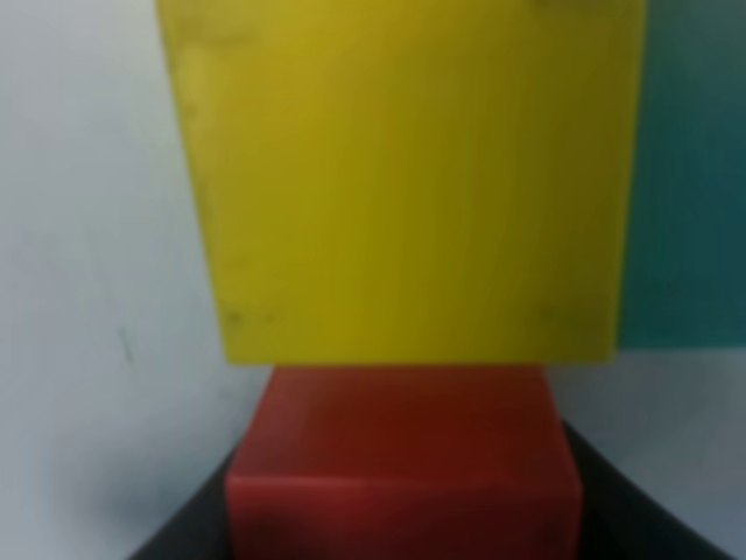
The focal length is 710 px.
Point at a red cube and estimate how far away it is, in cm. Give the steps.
Position in the image: (364, 463)
Edge pixels: (233, 463), (572, 463)
Span in pixels = 572 - 233 = 339 px
Physical span ~ 4.2 cm
Distance from the camera = focal length * physical span / span in pixels = 710 * 4.2 / 339 = 8.8 cm
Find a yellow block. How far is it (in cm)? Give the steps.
Position in the image: (413, 163)
Edge pixels: (194, 181), (630, 181)
Span in pixels = 630 - 194 = 436 px
Physical span ~ 4.0 cm
Distance from the camera = focal length * physical span / span in pixels = 710 * 4.0 / 436 = 6.5 cm
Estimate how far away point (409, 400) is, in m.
0.096
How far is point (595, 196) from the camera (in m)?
0.065
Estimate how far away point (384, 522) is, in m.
0.087
